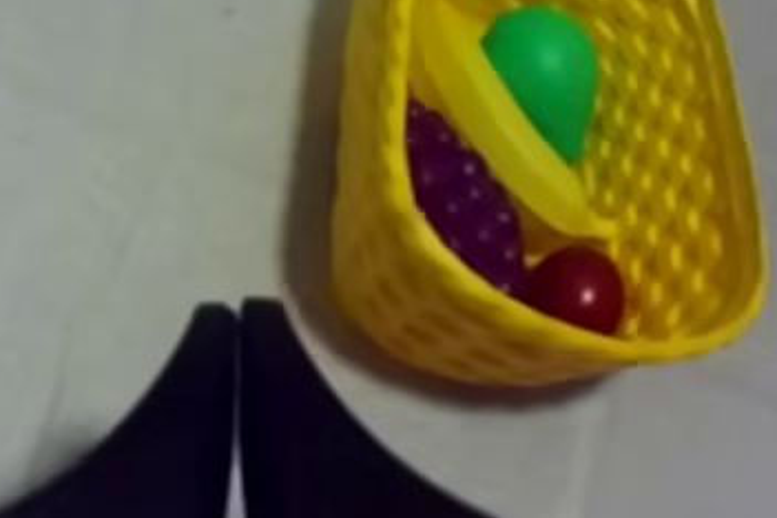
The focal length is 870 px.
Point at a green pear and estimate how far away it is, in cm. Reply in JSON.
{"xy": [539, 71], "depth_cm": 36.6}
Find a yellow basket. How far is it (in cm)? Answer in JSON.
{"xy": [434, 317], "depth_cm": 27.3}
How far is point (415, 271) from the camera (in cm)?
26.1
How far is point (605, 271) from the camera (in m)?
0.30
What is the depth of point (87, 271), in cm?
31.0
